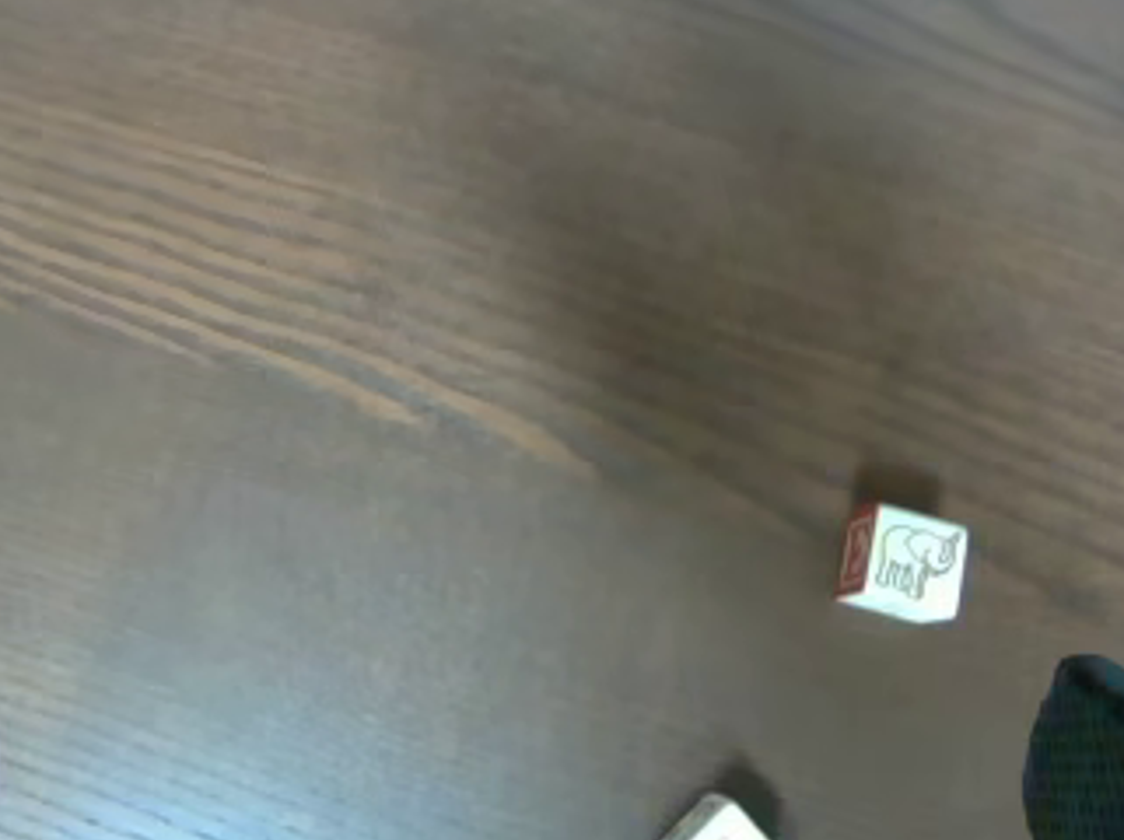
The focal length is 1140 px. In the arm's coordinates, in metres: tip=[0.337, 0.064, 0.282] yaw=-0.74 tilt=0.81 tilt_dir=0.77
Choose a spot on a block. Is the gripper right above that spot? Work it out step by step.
Block: at (905, 551)
Where the gripper would land: (429, 717)
Gap right in the picture ~ 0.150 m
Gap up in the picture ~ 0.051 m
Picture right, in the arm's axes = (cos(yaw), sin(yaw)) = (cos(-0.74), sin(-0.74)) = (0.738, -0.674)
Picture up, in the arm's axes = (-sin(yaw), cos(yaw)) = (0.674, 0.738)
Move = gap right * picture right + gap up * picture up = 0.150 * (0.738, -0.674) + 0.051 * (0.674, 0.738) = (0.145, -0.063) m
New position = tip + move = (0.337, 0.064) + (0.145, -0.063) = (0.482, 0.001) m
Length of the move = sqrt(0.145**2 + (-0.063)**2) = 0.158 m
Lined up (within 0.02 m)? 0.158 >= 0.02, so no
